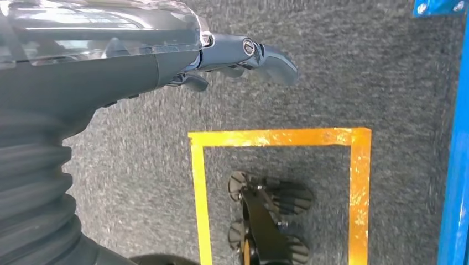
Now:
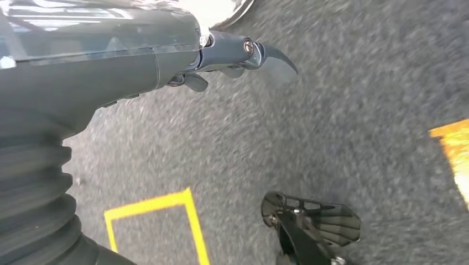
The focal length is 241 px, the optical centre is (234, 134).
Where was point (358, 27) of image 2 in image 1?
[300, 17]
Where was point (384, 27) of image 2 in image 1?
[320, 20]
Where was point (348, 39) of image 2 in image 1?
[291, 28]
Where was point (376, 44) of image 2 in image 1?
[314, 35]
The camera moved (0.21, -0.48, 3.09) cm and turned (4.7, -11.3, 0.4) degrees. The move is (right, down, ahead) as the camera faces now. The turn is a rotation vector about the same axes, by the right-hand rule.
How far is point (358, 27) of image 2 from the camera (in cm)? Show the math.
In image 1: (300, 17)
Lens distortion: small
Without the rotation = (300, 17) rotated by (-4.7, 11.3, -0.4) degrees = (350, 32)
Shift in x = 350 - 358 = -8 px, too small to triangulate
Estimated depth ≈ 35.7 cm
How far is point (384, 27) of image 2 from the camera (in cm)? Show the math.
In image 1: (320, 20)
Lens distortion: small
Without the rotation = (320, 20) rotated by (-4.7, 11.3, -0.4) degrees = (373, 33)
Shift in x = 373 - 384 = -11 px
Pixels from centre = 373 - 234 = 139 px
Depth = (focal length * move right - pixels from centre * move ahead) / shift = (241 * 0.21 - 139 * 3.09) / (-11) = (50.61 - 429.51) / (-11) = -378.9 / (-11) = 34.4 cm
